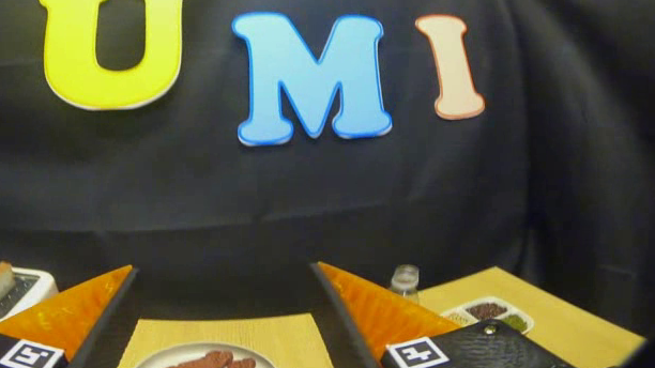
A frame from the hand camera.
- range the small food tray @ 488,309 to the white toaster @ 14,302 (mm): 732
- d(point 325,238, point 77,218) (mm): 486
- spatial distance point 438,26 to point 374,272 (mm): 696
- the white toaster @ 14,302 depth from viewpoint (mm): 276
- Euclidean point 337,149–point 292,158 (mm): 98
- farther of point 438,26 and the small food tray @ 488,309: point 438,26
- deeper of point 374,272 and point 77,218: point 374,272
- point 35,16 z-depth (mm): 406
